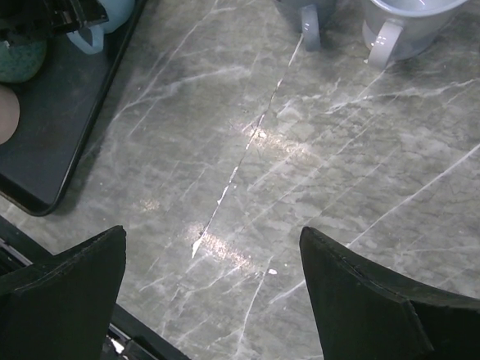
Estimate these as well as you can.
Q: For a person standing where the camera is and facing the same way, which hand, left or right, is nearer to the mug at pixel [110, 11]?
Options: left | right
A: left
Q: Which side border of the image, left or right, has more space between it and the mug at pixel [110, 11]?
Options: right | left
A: right
